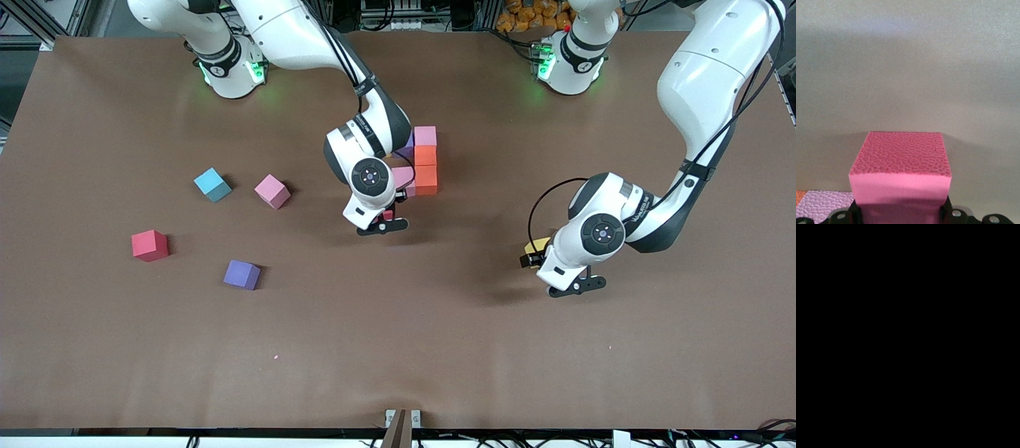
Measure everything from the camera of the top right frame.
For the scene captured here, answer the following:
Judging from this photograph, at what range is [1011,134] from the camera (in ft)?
0.540

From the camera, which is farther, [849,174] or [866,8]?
[866,8]

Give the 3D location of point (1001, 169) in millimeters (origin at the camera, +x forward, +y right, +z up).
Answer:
(176, 83, -51)

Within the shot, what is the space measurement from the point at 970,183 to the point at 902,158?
9.2 cm

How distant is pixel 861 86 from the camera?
159 millimetres

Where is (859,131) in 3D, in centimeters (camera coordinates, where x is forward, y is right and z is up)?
(17.3, -4.0, -1.7)

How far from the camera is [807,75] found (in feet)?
0.524

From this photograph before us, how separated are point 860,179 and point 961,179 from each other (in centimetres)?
10.6

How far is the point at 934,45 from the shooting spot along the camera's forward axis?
0.479 ft

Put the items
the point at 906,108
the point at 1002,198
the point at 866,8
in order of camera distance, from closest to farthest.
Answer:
the point at 866,8 → the point at 906,108 → the point at 1002,198

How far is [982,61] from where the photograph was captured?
0.484 feet

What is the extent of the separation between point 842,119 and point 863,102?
2.4 centimetres

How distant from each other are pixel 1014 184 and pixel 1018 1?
0.488 ft

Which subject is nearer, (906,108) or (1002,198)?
(906,108)

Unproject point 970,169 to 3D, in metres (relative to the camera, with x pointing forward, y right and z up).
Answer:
(0.178, 0.055, -0.051)

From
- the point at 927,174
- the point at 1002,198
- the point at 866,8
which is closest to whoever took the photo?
the point at 927,174

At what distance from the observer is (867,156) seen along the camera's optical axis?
12.6 centimetres

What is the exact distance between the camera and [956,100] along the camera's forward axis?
0.158 m

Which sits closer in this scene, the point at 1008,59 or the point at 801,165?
the point at 1008,59

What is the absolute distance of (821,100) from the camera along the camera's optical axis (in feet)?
0.544

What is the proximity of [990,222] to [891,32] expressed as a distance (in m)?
0.132

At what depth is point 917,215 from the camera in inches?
4.66

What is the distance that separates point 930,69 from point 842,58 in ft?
0.214
